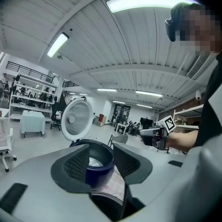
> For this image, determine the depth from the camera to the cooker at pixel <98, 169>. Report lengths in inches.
8.2 inches from the camera.
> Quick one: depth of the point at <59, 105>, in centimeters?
Depth: 237.0 centimeters.
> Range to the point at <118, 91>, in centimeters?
Its depth is about 413.3 centimeters.
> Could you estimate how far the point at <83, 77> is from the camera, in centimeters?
Approximately 315.7 centimeters.
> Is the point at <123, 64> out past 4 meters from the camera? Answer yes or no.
No.
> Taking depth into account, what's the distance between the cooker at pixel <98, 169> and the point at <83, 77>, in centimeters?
About 387.9 centimeters apart.
